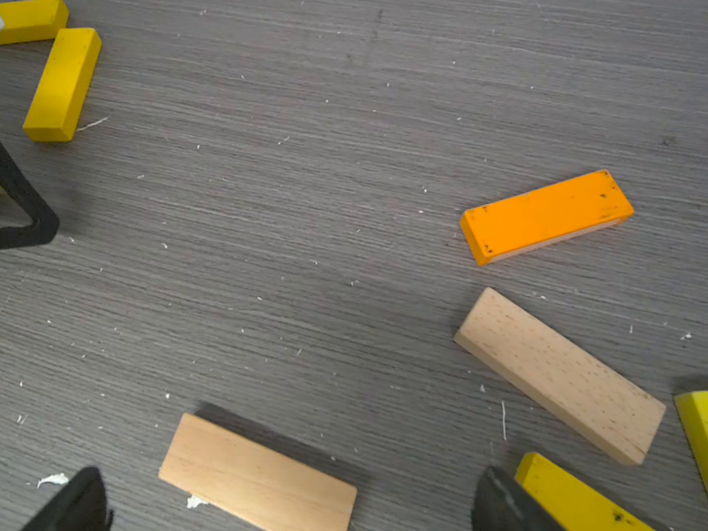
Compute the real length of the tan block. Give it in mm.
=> ~89 mm.
